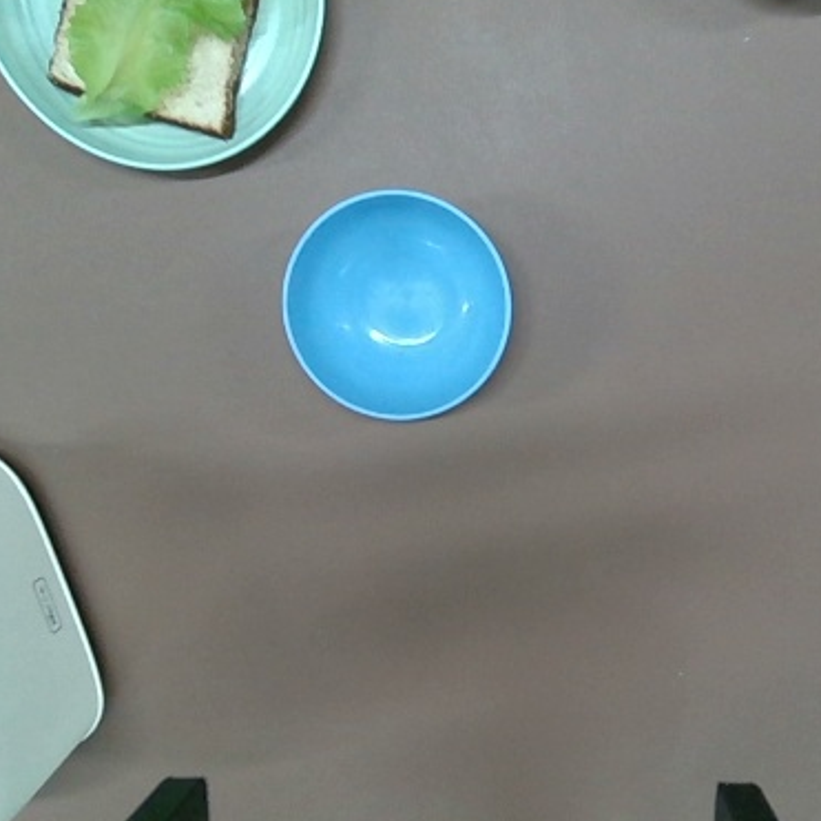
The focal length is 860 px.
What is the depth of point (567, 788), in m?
0.658
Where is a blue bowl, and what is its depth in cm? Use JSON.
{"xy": [397, 302], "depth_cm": 54.9}
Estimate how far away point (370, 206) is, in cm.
50.9
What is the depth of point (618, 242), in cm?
55.0
